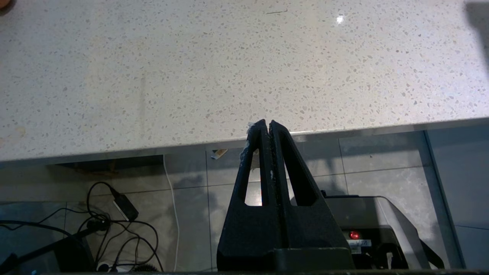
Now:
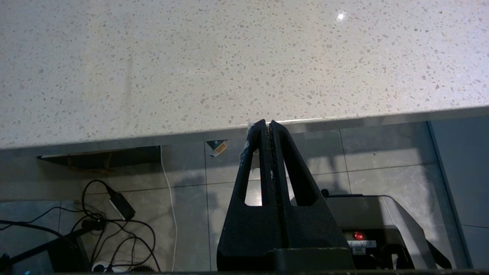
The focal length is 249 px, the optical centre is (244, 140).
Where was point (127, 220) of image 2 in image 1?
[130, 220]
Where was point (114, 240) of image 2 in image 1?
[118, 240]
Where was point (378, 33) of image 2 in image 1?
[364, 54]
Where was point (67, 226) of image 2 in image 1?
[73, 226]
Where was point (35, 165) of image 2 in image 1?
[44, 168]
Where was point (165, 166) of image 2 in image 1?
[168, 168]
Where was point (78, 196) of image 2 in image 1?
[83, 198]
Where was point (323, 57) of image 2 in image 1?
[315, 76]
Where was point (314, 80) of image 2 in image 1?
[306, 97]
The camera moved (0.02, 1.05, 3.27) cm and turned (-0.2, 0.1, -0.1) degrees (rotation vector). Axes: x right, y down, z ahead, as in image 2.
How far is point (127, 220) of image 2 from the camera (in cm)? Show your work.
In image 1: (130, 220)
Lens distortion: small
Without the rotation = (130, 220) rotated by (0.2, -0.1, 0.1) degrees = (129, 219)
Shift in x = 129 - 127 = 2 px, too small to triangulate
Depth: about 103.1 cm
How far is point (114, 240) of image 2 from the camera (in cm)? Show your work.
In image 1: (118, 240)
Lens distortion: small
Without the rotation = (118, 240) rotated by (0.2, -0.1, 0.1) degrees = (117, 239)
Shift in x = 117 - 114 = 3 px, too small to triangulate
Depth: about 102.1 cm
